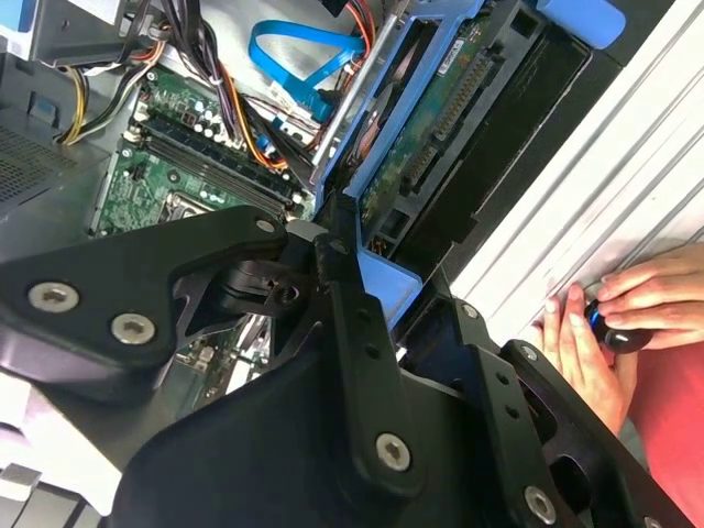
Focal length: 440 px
At what distance from the camera does the surface at column 29, row 63 appear in mm? Digits only.
Answer: 358
Tell me the distance from the viewpoint to the surface at column 529, row 45. (Unit: mm) Digits only.
Answer: 109
How far is the surface at column 85, row 168 from me, looking through this camera in mm? Digits only.
Answer: 358
Please report the distance between the lens and the surface at column 508, row 149. (Unit: mm) Digits only.
Answer: 119
The surface at column 79, row 207 vs the surface at column 450, row 84, which is nearer the lens?
Answer: surface at column 450, row 84
Need depth of the surface at column 312, row 365 from the camera. (Unit: mm) Digits only.
Answer: 84
